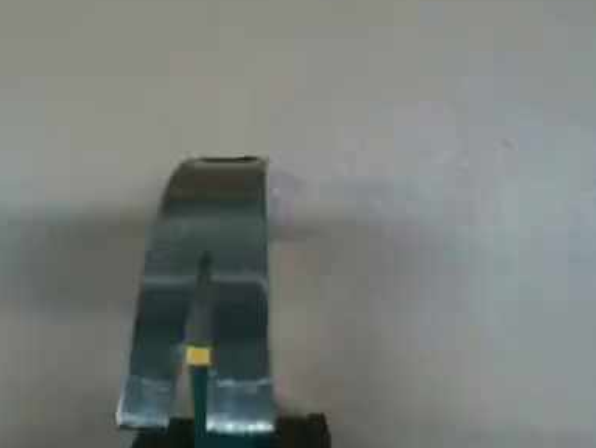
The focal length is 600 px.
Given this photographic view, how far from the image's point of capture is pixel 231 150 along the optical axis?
184mm

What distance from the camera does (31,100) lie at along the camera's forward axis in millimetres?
185

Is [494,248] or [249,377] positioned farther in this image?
[494,248]

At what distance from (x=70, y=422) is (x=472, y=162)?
147mm

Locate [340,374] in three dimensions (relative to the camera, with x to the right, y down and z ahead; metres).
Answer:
(0.013, 0.046, 0.182)

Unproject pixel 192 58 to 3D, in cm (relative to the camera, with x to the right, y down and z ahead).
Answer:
(-3.2, -5.0, 18.5)

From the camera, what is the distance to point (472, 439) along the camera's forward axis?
7.13 inches

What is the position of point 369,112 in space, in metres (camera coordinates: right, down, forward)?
(0.021, -0.033, 0.185)

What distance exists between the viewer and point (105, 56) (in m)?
0.185

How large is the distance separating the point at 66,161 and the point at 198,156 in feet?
0.135

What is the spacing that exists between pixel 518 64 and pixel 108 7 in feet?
0.413

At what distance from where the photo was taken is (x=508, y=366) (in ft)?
0.597

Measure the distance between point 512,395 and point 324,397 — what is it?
0.057 m

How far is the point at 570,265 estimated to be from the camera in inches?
7.20

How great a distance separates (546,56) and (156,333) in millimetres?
144

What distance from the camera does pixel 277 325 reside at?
182mm

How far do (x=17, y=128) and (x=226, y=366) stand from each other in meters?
0.120

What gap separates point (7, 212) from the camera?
0.602 feet

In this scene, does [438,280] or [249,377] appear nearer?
[249,377]

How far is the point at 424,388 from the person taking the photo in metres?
0.182

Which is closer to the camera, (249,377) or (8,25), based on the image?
(249,377)
